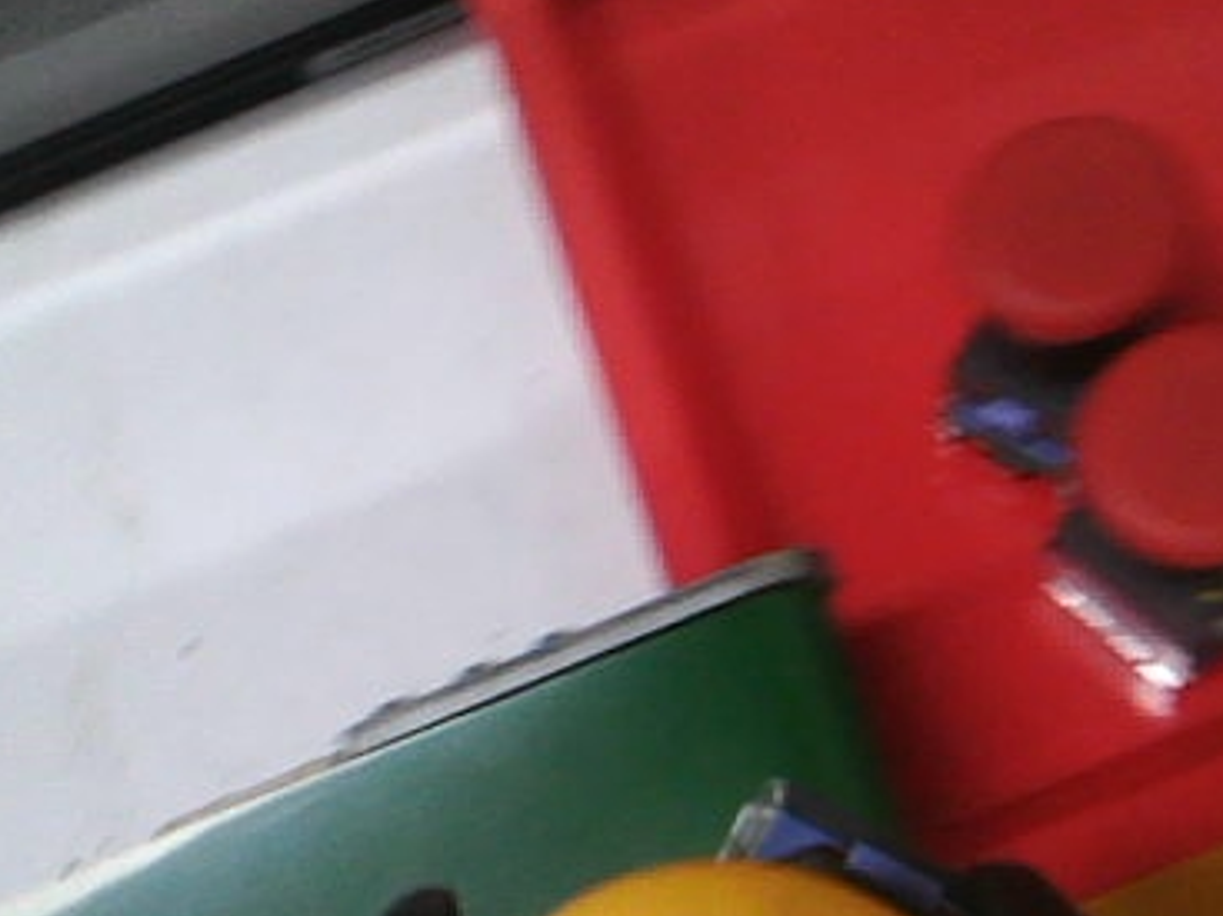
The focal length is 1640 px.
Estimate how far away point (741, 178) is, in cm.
36.0
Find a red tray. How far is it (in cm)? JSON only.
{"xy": [771, 21], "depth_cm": 37.1}
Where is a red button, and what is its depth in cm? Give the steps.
Location: (1201, 431)
Edge pixels: (1204, 324), (1204, 564)
Size in the image = 564 - 324 = 240 px
Actual size ≈ 3.8 cm
Depth = focal length × actual size / size in the image = 1640 × 3.8 / 240 = 26.0 cm
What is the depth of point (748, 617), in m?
0.258
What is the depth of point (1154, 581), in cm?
28.1
